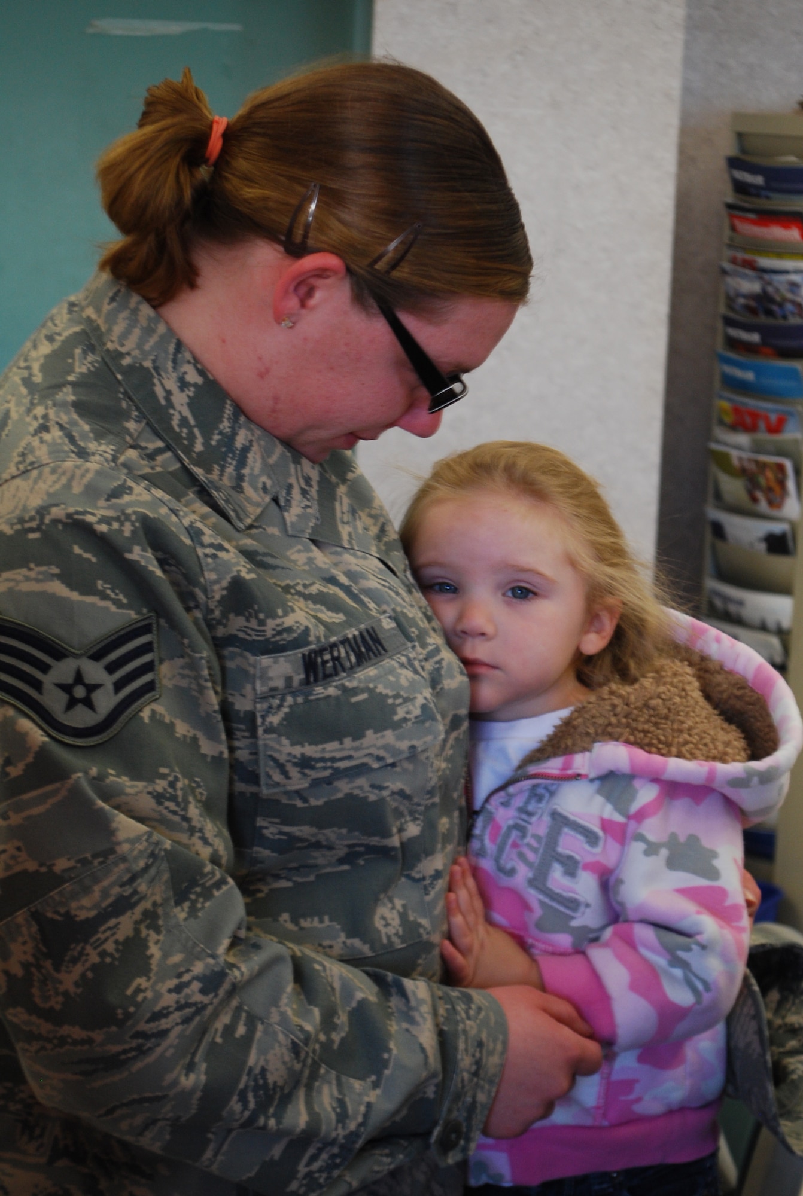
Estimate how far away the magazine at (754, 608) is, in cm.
304.7
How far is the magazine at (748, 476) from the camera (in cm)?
305.1
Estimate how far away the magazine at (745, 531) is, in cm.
304.1
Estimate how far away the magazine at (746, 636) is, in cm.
304.9
